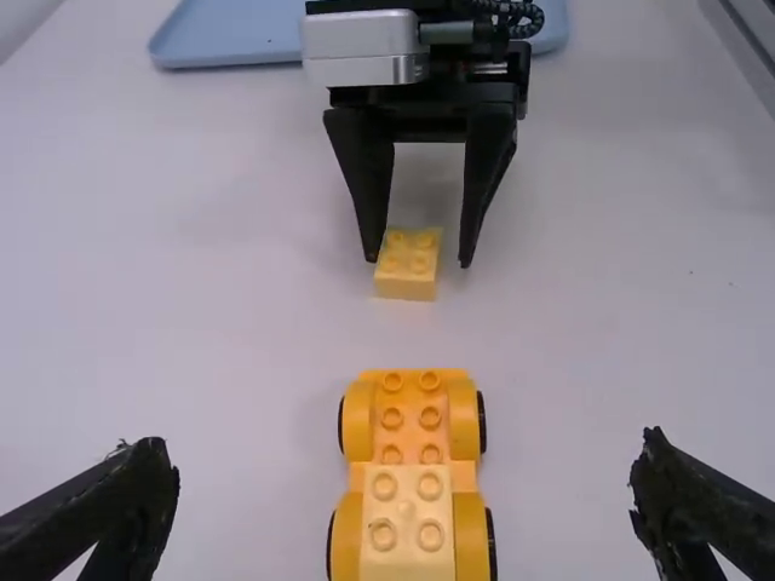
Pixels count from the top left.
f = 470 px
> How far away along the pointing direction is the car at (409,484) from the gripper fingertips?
53 mm
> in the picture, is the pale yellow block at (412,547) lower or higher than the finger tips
lower
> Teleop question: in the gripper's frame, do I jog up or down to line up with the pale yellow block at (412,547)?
down
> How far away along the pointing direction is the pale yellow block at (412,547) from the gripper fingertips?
34 mm
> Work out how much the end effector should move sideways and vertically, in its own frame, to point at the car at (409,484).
4 mm to the right and 64 mm down
